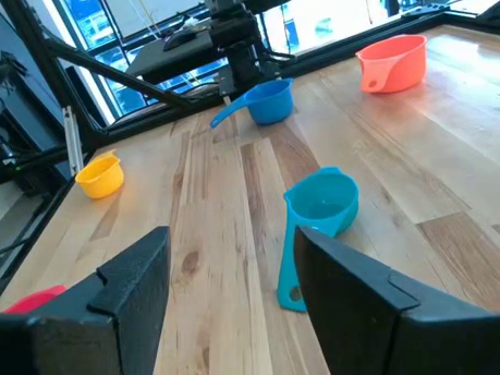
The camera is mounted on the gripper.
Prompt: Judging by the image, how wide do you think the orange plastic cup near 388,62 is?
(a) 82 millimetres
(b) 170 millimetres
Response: (a)

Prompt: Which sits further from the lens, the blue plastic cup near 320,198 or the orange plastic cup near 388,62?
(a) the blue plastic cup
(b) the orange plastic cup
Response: (b)

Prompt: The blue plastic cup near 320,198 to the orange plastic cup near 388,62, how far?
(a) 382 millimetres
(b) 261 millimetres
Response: (b)

